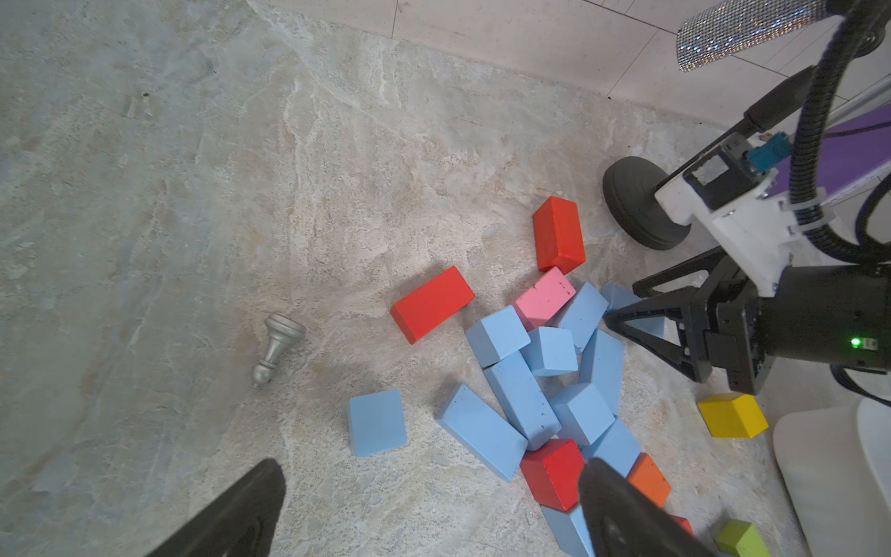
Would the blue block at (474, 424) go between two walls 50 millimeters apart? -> yep
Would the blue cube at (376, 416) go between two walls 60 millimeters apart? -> yep
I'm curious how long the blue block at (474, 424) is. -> Roughly 6.0 centimeters.
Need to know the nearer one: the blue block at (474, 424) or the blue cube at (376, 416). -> The blue cube, I think.
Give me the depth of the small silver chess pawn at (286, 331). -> About 18.2 centimeters.
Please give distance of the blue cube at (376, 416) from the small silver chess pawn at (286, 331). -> I get 7.0 centimeters.
